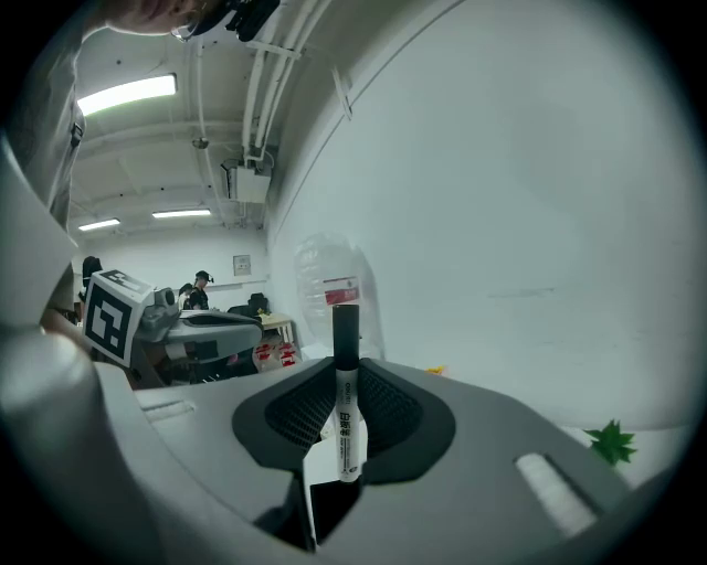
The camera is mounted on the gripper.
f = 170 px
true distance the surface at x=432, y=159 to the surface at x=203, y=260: 200 inches.
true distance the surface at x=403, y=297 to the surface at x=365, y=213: 16 inches.
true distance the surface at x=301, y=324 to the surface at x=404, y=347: 59 inches.
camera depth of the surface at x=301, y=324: 72 inches.
